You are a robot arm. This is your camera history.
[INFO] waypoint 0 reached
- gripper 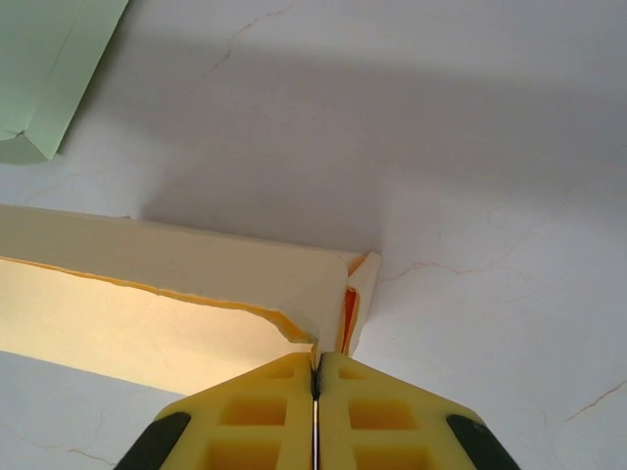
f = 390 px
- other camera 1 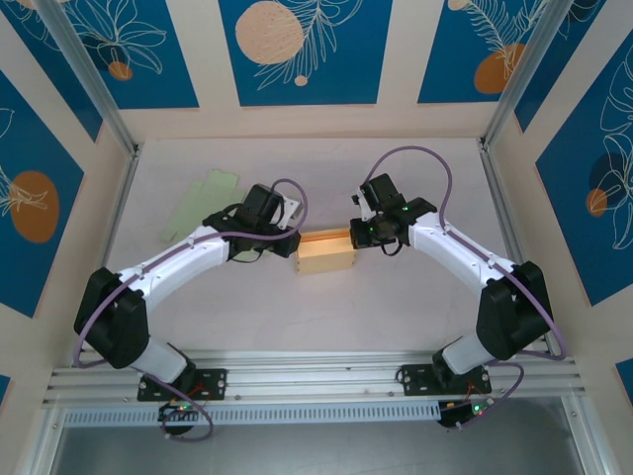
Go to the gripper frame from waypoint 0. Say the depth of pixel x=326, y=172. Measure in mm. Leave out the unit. 214
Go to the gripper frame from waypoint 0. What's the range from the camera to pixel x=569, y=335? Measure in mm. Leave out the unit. 184
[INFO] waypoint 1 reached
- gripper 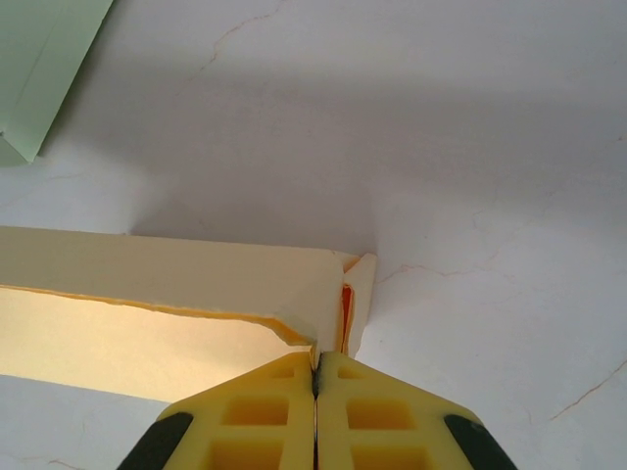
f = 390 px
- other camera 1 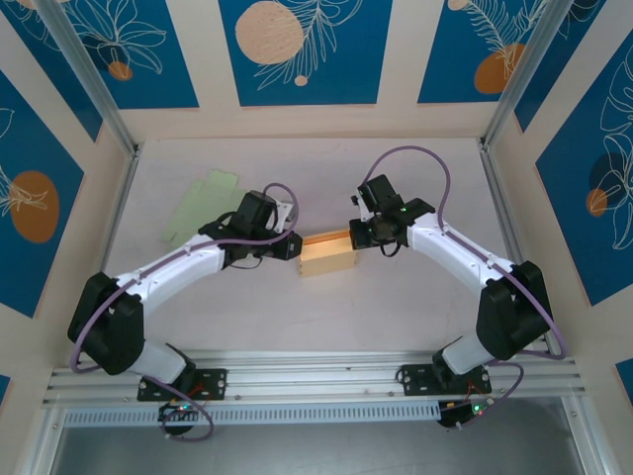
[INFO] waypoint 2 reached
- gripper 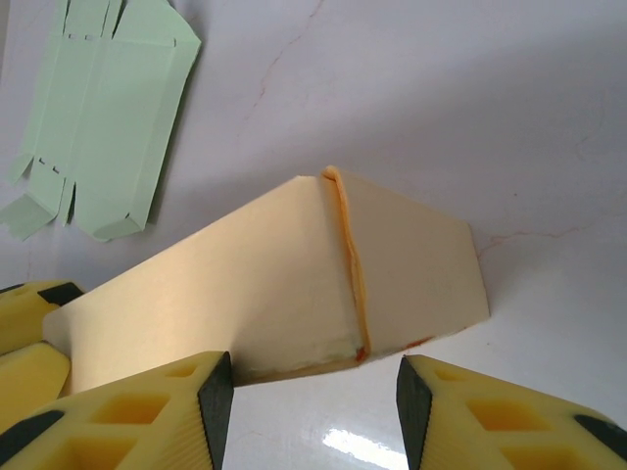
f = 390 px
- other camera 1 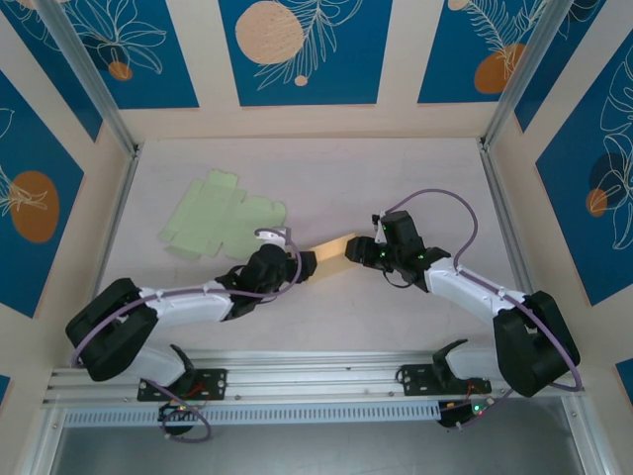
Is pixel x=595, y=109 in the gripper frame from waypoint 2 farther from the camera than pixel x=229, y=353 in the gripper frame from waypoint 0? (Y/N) Y
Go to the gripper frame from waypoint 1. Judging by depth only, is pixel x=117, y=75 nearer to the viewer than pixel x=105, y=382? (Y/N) N
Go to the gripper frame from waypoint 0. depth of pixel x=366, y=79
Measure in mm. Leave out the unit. 207
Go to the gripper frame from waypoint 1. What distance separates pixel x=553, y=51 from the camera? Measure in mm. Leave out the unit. 185
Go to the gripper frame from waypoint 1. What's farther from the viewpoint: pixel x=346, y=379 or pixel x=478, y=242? pixel x=478, y=242
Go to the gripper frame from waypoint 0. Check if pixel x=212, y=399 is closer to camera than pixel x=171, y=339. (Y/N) Y
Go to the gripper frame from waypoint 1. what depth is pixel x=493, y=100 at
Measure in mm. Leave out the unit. 192
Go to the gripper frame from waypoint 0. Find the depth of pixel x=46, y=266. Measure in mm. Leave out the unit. 111
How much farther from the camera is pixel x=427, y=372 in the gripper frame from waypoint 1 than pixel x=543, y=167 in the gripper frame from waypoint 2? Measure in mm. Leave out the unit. 56
